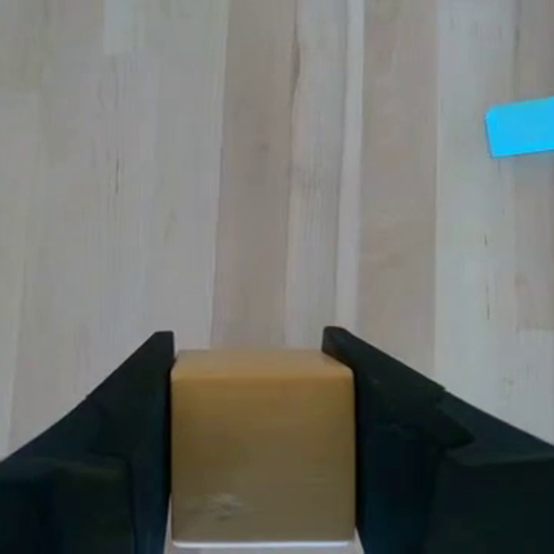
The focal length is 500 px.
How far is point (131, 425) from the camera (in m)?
0.067
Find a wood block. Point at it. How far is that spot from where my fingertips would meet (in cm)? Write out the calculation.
Where the fingertips would meet: pixel (252, 362), depth ≈ 10.9 cm
Wood block: pixel (260, 439), depth ≈ 8.2 cm
Forward = object depth - fingertip depth = 8.2 - 10.9 = -2.7 cm
Right of the fingertips ≈ -0.1 cm
Down from the fingertips ≈ 0.8 cm
Total distance = sqrt(forward^2 + right^2 + down^2) = sqrt((-2.7)^2 + (-0.1)^2 + 0.8^2) = 2.8 cm
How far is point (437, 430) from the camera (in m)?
0.066
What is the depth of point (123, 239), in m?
0.355
